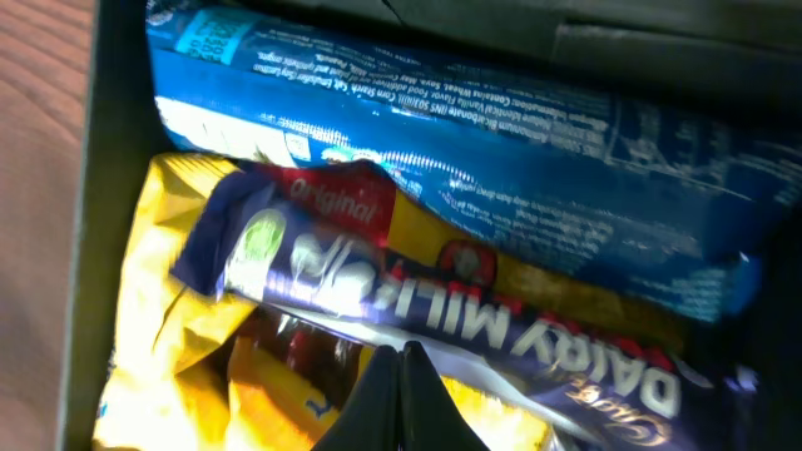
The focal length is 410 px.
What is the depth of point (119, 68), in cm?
11.5
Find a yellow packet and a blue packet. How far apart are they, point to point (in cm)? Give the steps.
Yellow packet: pixel (166, 412), depth ≈ 13.4 cm
Blue packet: pixel (628, 193), depth ≈ 8.7 cm
Difference across the image ≈ 14.4 cm
Depth difference = 13.4 - 8.7 = 4.7 cm
Straight-line distance = √(difference across the image² + depth difference²) = √(14.4² + 4.7²) = 15.1 cm
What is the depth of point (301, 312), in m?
0.105
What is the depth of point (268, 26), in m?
0.105
